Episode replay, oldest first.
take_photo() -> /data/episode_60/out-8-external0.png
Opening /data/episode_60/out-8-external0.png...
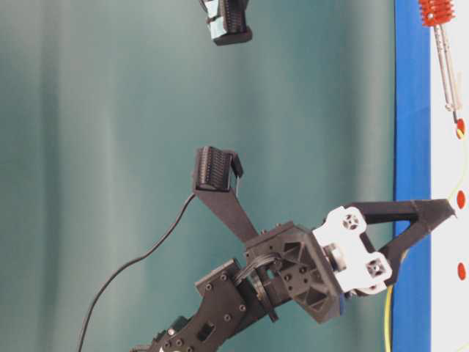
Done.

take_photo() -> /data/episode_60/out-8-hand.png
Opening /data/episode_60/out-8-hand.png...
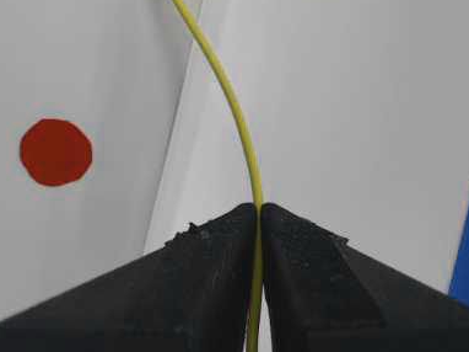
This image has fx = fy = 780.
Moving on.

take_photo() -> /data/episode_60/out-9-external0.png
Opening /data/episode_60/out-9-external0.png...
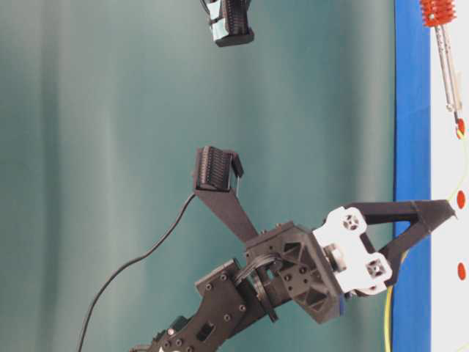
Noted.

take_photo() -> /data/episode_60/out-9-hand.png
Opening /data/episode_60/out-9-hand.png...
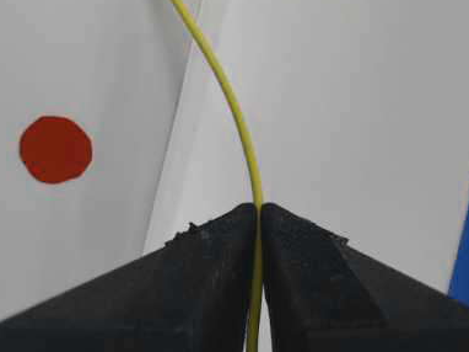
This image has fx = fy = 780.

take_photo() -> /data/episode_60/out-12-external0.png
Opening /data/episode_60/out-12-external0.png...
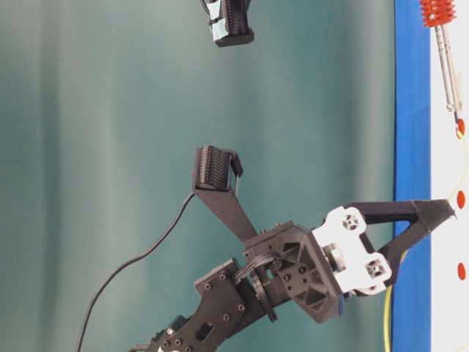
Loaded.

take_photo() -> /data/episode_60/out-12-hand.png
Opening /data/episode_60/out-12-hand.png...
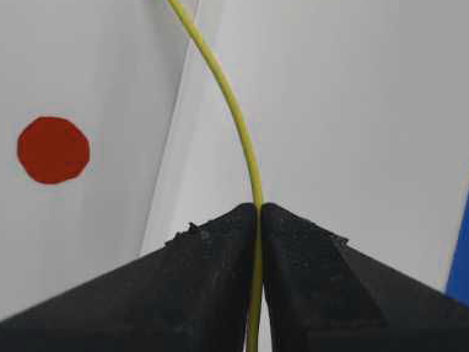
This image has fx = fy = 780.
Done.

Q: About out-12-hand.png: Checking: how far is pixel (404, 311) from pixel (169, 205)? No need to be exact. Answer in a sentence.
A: Taking depth into account, pixel (404, 311) and pixel (169, 205) are 5 inches apart.
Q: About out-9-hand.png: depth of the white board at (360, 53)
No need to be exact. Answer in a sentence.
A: From the lens, the white board at (360, 53) is about 9 inches away.
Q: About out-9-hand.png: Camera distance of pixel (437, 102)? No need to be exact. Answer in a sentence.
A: From where the picture was taken, pixel (437, 102) is about 9 inches away.
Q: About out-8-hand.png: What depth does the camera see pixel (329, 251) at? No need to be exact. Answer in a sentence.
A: Pixel (329, 251) sits 5 inches from the camera.
